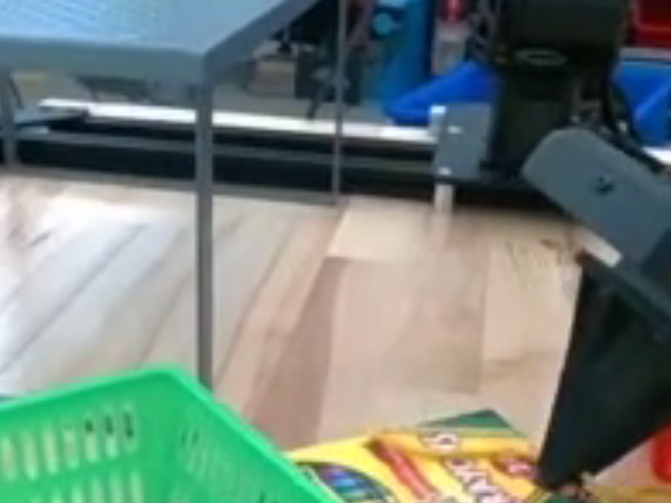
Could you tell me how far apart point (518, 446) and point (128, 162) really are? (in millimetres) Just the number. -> 448
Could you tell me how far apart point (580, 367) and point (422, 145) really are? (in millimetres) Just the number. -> 443
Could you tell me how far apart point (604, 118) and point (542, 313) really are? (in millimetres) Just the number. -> 206
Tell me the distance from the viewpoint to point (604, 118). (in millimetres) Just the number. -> 733
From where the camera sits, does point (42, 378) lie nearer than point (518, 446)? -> Nope.
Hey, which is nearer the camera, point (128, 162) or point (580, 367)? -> point (580, 367)
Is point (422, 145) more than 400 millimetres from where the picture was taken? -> Yep.
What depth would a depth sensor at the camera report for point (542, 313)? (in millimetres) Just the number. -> 578
